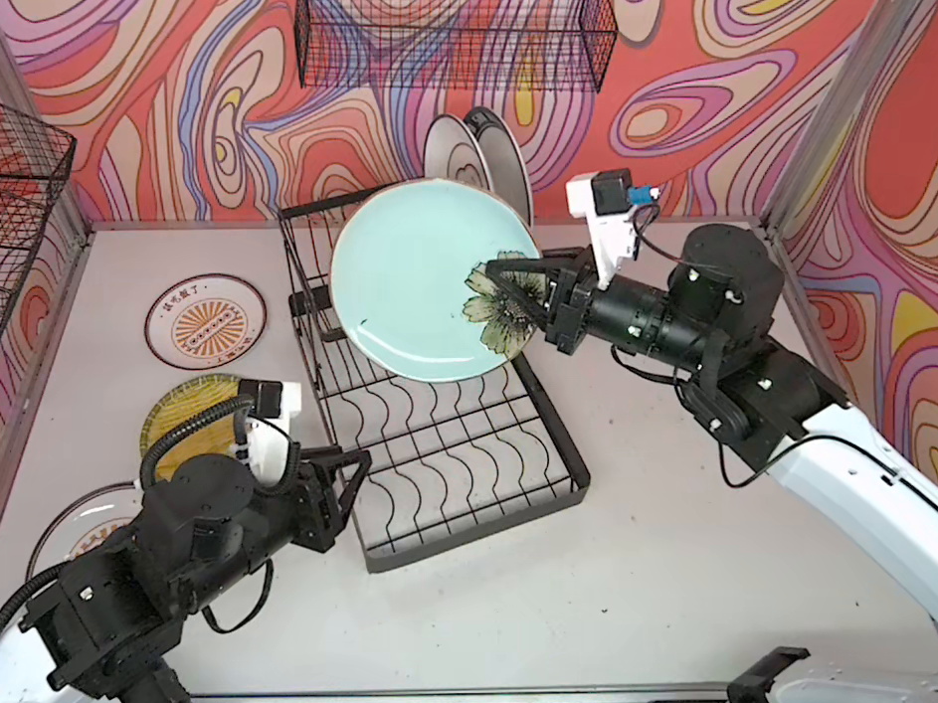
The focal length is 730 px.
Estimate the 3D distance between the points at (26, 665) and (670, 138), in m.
1.069
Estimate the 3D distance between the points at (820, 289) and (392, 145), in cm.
71.9
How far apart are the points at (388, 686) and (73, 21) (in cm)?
92.6
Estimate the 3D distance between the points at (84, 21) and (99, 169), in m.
0.267
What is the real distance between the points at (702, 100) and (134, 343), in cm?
93.1
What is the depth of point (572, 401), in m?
1.010
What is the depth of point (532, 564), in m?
0.875
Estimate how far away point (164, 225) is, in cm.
127.1
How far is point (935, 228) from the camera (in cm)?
89.9
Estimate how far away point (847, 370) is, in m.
1.095
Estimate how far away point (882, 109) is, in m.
1.014
